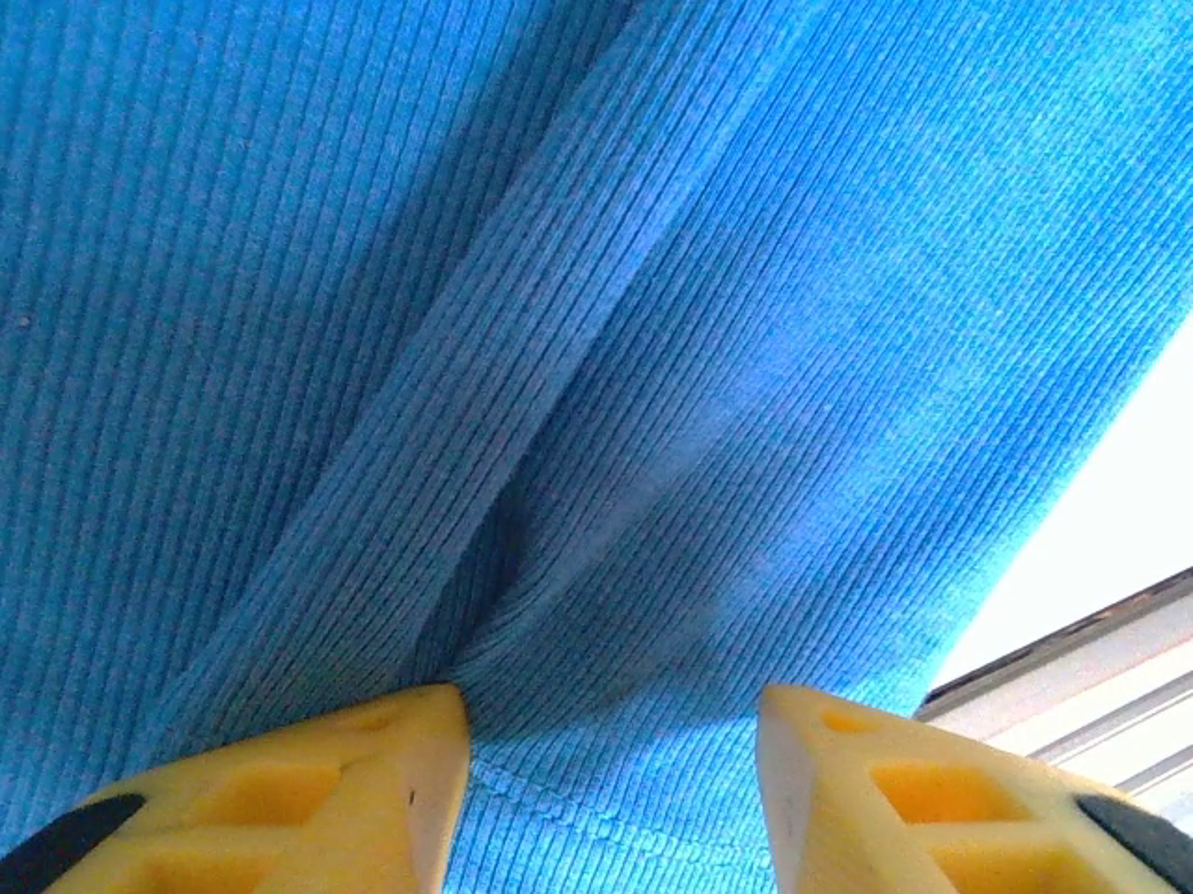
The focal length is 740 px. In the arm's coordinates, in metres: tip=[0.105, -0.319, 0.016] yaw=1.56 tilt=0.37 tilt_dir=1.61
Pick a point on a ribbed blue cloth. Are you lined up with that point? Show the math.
Ribbed blue cloth: pixel (606, 364)
Spot straight below the gripper: (604, 719)
Gap right in the image: about 0.002 m
Gap up in the image: about 0.045 m
Image right, in the arm's axes = (cos(yaw), sin(yaw)) = (cos(1.56), sin(1.56)) = (0.011, 1.000)
Image up, in the arm's axes = (-sin(yaw), cos(yaw)) = (-1.000, 0.011)
Move = gap right * image right + gap up * image up = 0.002 * (0.011, 1.000) + 0.045 * (-1.000, 0.011) = (-0.045, 0.002) m
Goal = tip + move = (0.105, -0.319) + (-0.045, 0.002) = (0.060, -0.317) m
Length of the move = sqrt((-0.045)^2 + 0.002^2) = 0.045 m
Lined up (within 0.02 m)? 0.045 >= 0.02, so no
